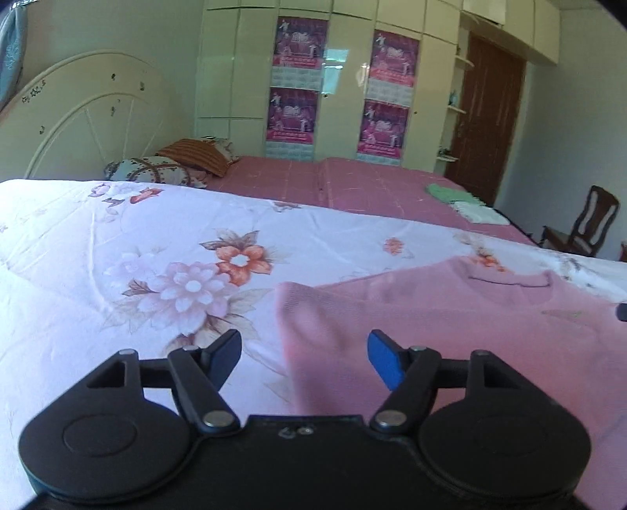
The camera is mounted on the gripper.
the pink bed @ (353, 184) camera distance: 131.7 cm
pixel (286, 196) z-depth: 123.6 cm
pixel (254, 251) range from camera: 27.9 cm
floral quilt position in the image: (137, 255)
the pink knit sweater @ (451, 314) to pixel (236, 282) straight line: 18.4 cm
